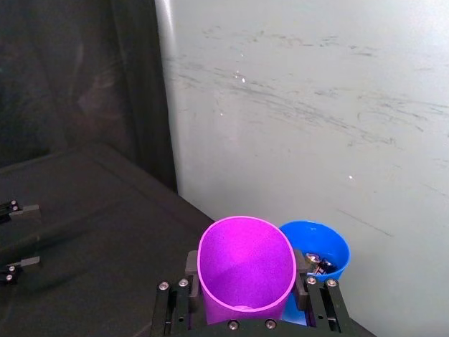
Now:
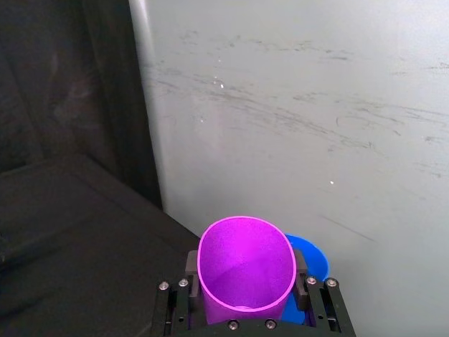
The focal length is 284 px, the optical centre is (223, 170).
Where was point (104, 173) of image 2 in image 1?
[127, 162]
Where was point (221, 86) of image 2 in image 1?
[243, 80]
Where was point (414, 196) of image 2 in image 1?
[433, 191]
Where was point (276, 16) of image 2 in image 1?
[301, 11]
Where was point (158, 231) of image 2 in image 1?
[181, 218]
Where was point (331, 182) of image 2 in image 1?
[350, 177]
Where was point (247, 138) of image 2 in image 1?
[267, 132]
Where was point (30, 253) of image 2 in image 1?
[61, 234]
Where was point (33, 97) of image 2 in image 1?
[61, 87]
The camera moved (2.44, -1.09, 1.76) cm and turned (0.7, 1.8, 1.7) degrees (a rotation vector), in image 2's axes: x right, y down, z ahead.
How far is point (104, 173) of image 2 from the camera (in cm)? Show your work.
In image 1: (127, 162)
Lens distortion: small
With the camera's turn undone = (127, 162) rotated by (-0.7, -1.8, -1.7) degrees = (117, 168)
Disparity in x = 117 - 104 = 13 px
Pixels from centre = 117 - 223 = -106 px
Depth = (focal length * move right - pixels from centre * move ahead) / disparity = (284 * 2.44 - (-106) * 1.76) / 13 = (692.96 - (-186.56)) / 13 = 879.52 / 13 = 67.7 cm
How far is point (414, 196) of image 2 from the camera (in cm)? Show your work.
In image 1: (433, 191)
Lens distortion: small
With the camera's turn undone = (433, 191) rotated by (-0.7, -1.8, -1.7) degrees = (420, 188)
Disparity in y = 188 - 196 = -8 px, too small to triangulate
Depth by eye: about 46.4 cm
